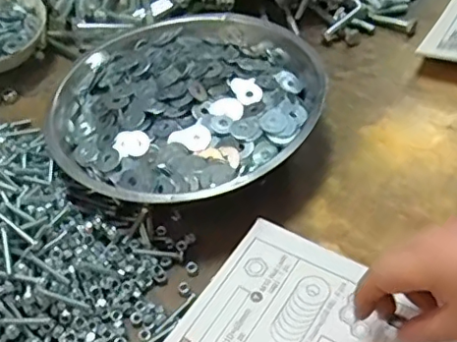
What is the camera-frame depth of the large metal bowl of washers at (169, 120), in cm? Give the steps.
Opposite edges: (45, 137), (326, 81)
True span across the line of sight ~ 27.3 cm
Apparent span = sqrt((326 - 45)**2 + (137 - 81)**2) = 287 px
Focal length ~ 580 px
Distance = focal length * true span / apparent span = 580 * 27.3 / 287 = 55.2 cm
